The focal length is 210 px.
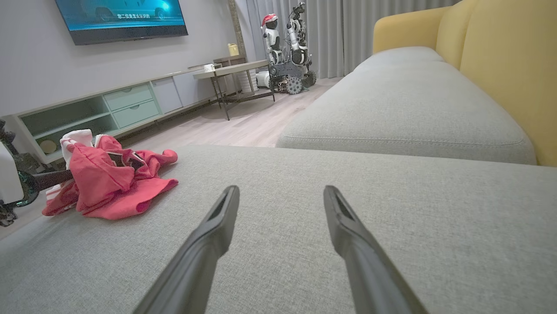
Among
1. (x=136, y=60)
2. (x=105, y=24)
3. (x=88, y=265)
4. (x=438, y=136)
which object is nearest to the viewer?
(x=88, y=265)

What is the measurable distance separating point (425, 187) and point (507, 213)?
0.224 ft

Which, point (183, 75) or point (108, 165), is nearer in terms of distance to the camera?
point (108, 165)

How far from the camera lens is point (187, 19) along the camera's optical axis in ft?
8.246

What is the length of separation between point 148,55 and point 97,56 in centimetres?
48.4

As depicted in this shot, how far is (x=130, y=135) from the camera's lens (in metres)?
2.192

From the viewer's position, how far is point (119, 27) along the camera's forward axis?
1.907 metres

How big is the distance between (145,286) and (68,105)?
84.95 inches

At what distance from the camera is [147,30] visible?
2126mm

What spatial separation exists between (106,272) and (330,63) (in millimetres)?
3722

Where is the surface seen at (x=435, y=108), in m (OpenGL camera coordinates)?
(0.362, 0.154, -0.489)

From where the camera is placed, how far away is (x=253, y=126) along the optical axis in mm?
1811

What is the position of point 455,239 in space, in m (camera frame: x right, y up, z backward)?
(0.139, -0.051, -0.166)

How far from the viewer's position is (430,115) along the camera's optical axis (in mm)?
467

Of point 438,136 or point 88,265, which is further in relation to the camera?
point 438,136

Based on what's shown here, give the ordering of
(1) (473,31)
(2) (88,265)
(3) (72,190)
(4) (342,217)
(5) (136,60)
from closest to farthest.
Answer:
(4) (342,217) → (2) (88,265) → (3) (72,190) → (1) (473,31) → (5) (136,60)

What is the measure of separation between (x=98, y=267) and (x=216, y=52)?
3339 millimetres

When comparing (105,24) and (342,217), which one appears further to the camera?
(105,24)

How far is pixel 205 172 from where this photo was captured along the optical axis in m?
0.357

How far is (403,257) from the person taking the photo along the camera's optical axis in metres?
0.161

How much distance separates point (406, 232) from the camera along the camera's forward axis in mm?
180

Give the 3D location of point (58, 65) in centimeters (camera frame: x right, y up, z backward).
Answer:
(-174.8, 86.3, -160.3)

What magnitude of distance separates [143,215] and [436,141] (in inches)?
20.51
